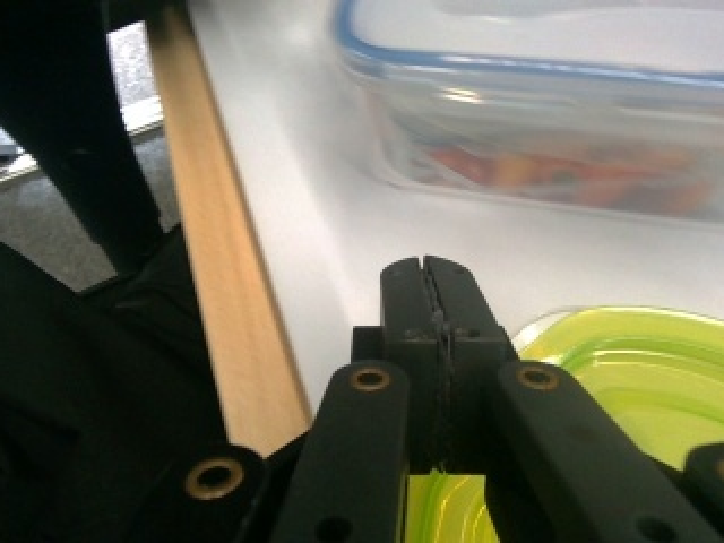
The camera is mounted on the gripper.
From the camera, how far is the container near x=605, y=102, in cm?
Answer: Maybe 12.7 cm.
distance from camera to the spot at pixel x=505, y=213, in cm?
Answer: It's roughly 18.7 cm from the lens.
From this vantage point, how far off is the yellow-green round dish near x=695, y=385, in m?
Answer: Somewhere near 0.128 m.
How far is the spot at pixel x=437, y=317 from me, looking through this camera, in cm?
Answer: Close to 8.8 cm.
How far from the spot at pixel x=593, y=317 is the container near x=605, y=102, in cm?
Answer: Estimated: 6.1 cm.
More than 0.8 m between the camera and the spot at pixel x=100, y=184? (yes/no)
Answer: no
